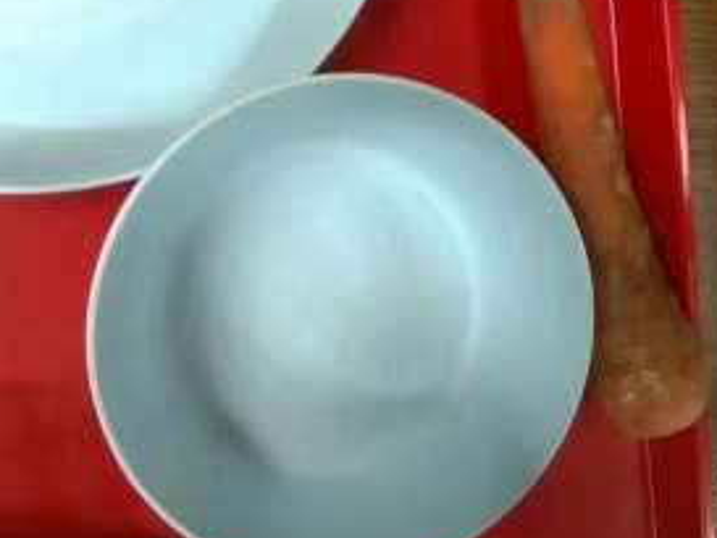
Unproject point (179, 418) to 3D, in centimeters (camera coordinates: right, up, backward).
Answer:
(-4.4, -3.8, -22.5)

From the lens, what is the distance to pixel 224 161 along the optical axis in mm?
214

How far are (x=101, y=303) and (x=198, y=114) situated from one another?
6.2cm

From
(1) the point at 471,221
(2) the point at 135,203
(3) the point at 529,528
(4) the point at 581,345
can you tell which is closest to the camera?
(2) the point at 135,203

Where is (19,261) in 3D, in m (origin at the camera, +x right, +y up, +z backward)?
(-0.082, 0.002, -0.228)

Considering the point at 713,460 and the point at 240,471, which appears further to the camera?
the point at 713,460

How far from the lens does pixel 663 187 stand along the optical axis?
25.4cm

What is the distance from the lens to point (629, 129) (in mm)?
259

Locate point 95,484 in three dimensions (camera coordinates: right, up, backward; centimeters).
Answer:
(-6.7, -5.7, -23.6)

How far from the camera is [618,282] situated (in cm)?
23.5

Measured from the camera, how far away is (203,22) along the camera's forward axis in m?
0.230

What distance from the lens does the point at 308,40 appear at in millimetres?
224

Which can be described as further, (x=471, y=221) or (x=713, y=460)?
(x=713, y=460)

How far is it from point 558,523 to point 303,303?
11.0 centimetres

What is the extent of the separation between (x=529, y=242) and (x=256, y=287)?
0.247ft

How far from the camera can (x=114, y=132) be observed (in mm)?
225

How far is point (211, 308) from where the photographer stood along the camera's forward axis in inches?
9.28

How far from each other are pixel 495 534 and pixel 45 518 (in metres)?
0.127

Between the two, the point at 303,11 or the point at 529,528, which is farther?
the point at 529,528

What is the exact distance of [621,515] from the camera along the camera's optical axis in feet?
0.894

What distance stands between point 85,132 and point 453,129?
3.57 inches

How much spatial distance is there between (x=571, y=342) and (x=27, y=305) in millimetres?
139

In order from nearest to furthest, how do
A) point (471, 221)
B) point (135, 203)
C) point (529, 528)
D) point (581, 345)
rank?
point (135, 203), point (581, 345), point (471, 221), point (529, 528)
